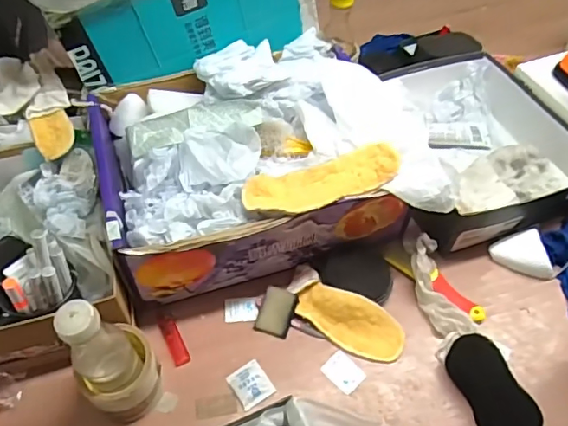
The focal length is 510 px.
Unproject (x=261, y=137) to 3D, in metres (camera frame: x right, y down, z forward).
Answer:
(-0.030, -0.102, 0.689)

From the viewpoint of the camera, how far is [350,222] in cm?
68.7

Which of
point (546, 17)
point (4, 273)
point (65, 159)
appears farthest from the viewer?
point (546, 17)

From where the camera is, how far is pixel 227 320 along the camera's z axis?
0.686 m

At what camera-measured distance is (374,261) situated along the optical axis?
2.363 ft

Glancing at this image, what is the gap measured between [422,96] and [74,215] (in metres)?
0.605

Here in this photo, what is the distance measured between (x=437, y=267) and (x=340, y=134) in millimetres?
233

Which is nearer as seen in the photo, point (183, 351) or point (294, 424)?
point (294, 424)

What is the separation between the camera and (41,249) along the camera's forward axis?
1.825ft

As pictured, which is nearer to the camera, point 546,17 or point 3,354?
point 3,354

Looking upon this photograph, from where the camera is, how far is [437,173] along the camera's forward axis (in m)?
0.636

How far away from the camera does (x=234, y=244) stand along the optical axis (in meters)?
0.638

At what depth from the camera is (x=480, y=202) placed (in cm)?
80.3

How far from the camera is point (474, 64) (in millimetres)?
905

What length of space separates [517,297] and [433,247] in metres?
0.136

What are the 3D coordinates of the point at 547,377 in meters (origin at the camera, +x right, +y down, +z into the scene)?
(0.325, 0.203, 0.650)

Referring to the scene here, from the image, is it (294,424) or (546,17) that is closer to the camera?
(294,424)

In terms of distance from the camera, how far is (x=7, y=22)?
89.4cm

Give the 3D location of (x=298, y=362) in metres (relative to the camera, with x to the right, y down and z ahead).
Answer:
(0.018, 0.192, 0.662)

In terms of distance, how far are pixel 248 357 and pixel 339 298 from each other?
0.463 ft

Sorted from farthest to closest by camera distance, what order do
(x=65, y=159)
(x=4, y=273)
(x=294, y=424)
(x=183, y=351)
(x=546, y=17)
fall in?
1. (x=546, y=17)
2. (x=65, y=159)
3. (x=183, y=351)
4. (x=4, y=273)
5. (x=294, y=424)

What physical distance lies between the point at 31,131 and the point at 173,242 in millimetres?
315

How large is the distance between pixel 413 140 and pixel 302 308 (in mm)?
261
